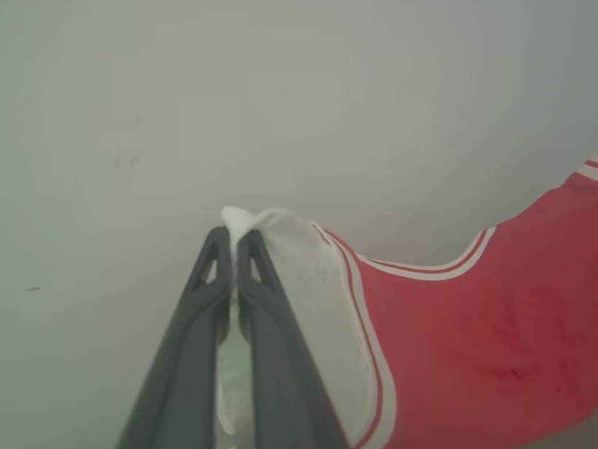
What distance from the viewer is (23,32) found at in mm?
223

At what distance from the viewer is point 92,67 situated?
254mm

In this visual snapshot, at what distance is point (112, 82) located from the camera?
26.5 cm

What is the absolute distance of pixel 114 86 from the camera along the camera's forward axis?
26.7 cm

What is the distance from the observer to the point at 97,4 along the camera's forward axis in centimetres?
23.8

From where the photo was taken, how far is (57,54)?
23.9cm

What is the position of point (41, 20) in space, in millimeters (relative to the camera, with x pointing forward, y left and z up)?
(226, 190, 153)

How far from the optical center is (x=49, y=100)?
24.9 cm

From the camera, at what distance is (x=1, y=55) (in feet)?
0.731

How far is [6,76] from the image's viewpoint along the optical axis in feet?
0.750
